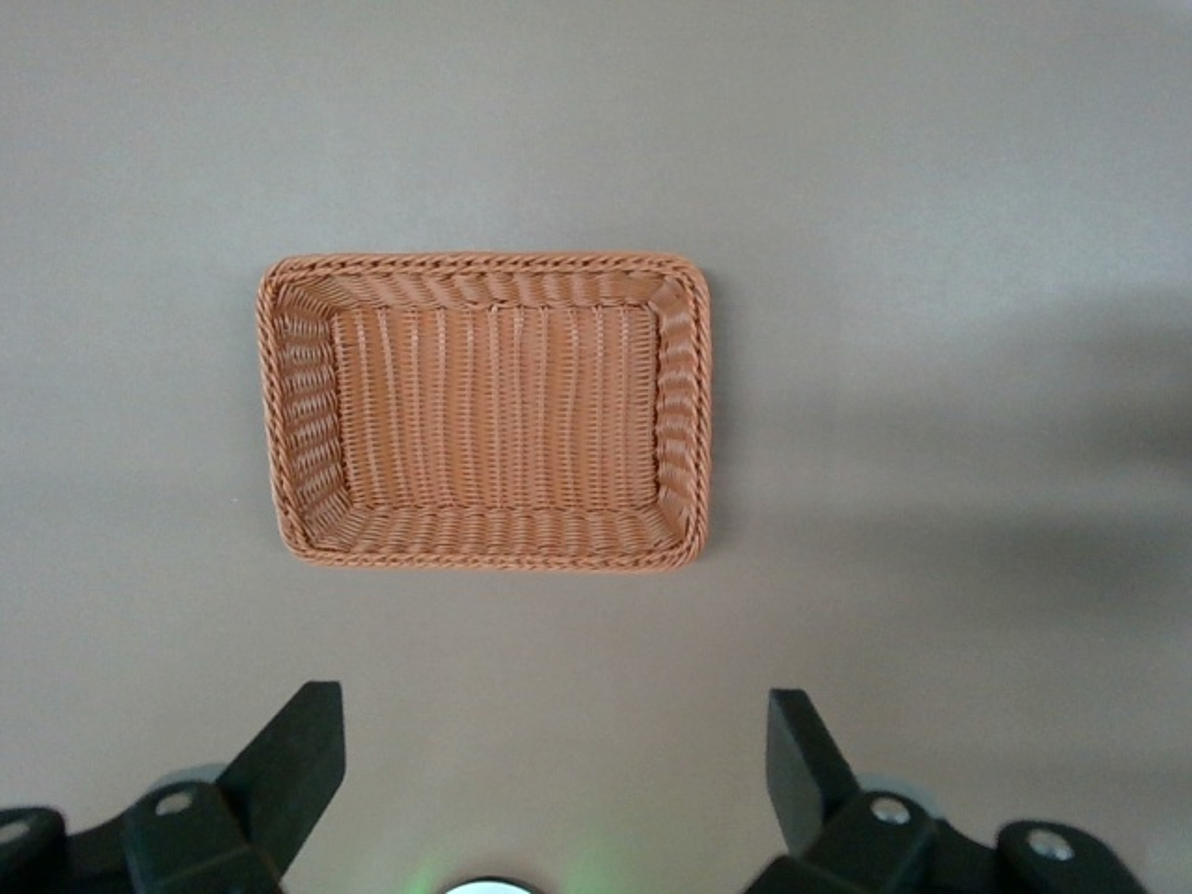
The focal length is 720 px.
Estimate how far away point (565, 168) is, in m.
0.578
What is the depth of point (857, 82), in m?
0.560
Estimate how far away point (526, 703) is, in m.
0.662
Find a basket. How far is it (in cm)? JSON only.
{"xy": [477, 410], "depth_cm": 61.6}
